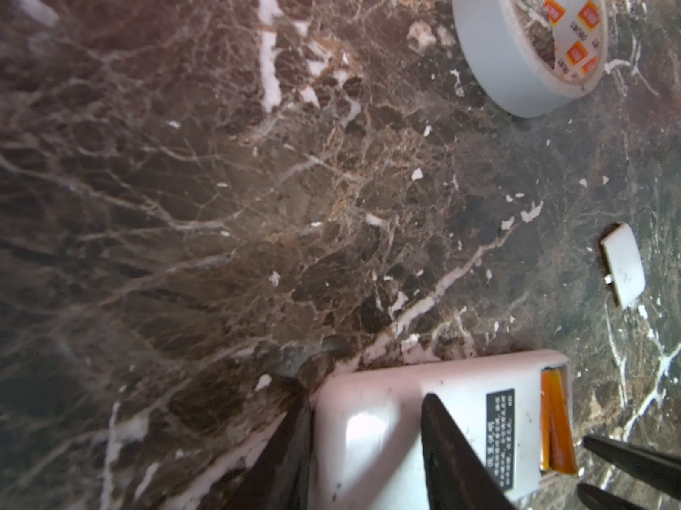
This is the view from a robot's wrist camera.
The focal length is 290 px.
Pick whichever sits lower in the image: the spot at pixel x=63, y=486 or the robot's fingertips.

the spot at pixel x=63, y=486

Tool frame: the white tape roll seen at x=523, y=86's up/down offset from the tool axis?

9.0 centimeters up

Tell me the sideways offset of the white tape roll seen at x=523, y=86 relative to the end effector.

7.8 centimeters to the right

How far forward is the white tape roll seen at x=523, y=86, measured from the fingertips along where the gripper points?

approximately 9.0 centimeters

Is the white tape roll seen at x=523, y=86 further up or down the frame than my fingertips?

up

